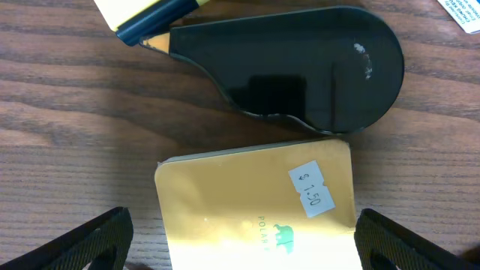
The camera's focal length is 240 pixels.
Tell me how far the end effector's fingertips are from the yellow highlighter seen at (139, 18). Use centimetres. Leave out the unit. 8.6
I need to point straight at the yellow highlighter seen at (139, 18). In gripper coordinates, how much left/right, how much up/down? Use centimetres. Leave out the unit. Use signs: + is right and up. [-3.8, 7.2]
